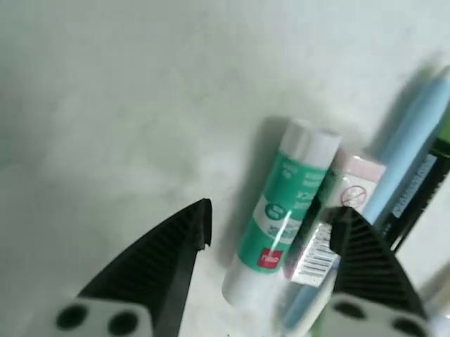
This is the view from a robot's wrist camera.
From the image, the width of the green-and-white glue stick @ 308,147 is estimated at 0.018 metres.
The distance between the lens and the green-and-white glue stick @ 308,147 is 0.114 metres.
